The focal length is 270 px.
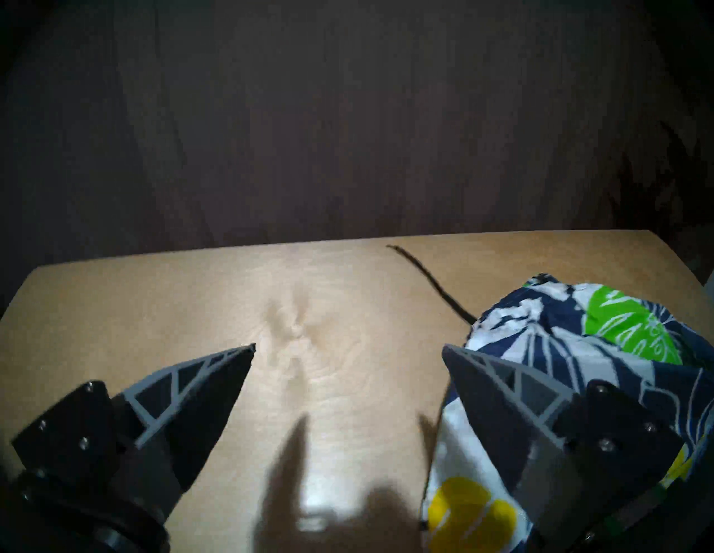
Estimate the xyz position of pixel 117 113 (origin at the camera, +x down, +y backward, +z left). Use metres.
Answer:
(-0.467, -0.624, 0.683)

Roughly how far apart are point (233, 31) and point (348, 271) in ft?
2.33

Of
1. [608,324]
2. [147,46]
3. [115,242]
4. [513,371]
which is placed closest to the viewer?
[513,371]

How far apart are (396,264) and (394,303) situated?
0.227 feet

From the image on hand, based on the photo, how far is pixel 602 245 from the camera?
397 millimetres

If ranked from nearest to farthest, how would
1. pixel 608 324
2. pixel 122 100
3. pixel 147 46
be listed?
pixel 608 324 → pixel 147 46 → pixel 122 100

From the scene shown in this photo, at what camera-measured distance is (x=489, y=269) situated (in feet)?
1.14

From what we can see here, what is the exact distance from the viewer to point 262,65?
0.63 metres

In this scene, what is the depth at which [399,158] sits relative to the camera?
846 millimetres

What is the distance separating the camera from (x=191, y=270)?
1.116 feet

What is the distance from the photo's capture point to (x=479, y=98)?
0.74m

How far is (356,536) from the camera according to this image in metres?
0.15

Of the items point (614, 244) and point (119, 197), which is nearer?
point (614, 244)

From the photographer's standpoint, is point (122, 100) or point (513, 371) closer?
point (513, 371)

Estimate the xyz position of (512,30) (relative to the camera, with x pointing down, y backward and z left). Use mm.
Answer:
(-687, -601, -447)

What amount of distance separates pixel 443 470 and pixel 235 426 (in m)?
0.16

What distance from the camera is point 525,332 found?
18.5 cm

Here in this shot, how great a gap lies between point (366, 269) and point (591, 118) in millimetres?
1076

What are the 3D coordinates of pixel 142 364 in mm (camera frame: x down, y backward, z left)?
(88, -237, 206)

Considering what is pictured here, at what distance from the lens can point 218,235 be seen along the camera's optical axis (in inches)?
37.31

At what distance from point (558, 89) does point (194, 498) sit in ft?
3.96

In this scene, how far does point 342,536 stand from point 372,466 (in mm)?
51

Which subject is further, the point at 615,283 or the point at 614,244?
the point at 614,244
